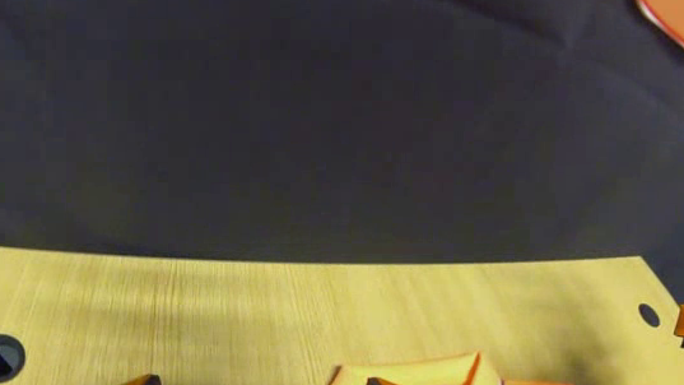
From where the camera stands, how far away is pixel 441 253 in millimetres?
484

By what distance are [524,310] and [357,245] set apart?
0.246 m

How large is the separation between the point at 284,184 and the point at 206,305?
151 mm

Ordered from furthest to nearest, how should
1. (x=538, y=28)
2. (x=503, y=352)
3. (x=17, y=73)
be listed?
1. (x=503, y=352)
2. (x=538, y=28)
3. (x=17, y=73)

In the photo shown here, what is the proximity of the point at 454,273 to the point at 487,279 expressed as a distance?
0.166ft

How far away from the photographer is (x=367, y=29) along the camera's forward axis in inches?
10.45

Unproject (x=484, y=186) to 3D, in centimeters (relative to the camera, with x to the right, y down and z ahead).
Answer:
(15.1, -0.9, 41.2)

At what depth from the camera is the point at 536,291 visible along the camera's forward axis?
50.6 cm

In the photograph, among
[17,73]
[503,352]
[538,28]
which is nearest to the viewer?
[17,73]

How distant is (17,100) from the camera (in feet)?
0.738

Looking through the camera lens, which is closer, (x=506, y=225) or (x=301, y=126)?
(x=301, y=126)

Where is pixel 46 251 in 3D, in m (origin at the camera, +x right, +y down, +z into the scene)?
(-0.310, 0.068, 0.345)

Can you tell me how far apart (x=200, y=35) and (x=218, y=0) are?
30mm

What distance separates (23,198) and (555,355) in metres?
0.608

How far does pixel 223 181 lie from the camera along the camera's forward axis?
1.094 feet

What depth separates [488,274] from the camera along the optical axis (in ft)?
1.681

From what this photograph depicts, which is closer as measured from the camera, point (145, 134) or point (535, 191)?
point (145, 134)

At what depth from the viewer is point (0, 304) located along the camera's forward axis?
0.273 metres

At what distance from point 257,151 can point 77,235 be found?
0.210 m

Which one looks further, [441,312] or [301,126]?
[441,312]

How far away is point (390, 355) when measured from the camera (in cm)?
36.8

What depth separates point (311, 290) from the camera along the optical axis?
1.356 feet

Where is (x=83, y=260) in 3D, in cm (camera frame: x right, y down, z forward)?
(-26.5, 7.8, 35.4)
